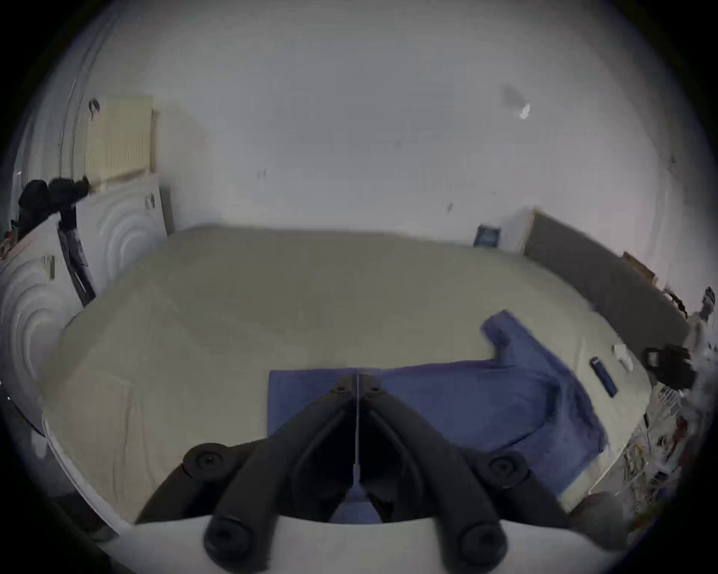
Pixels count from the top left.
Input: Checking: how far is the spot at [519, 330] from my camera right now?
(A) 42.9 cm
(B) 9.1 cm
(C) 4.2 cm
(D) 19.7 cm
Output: A
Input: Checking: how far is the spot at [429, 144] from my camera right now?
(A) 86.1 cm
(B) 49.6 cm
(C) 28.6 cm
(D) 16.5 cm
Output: A
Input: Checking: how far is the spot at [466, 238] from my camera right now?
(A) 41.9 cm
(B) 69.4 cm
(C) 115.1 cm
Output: C
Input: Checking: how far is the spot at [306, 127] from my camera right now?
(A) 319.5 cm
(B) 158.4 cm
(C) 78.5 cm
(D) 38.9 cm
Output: C
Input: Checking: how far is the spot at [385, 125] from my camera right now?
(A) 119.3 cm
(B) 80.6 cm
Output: B
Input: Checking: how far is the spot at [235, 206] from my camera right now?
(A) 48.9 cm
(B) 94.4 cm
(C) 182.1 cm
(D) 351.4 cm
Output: B
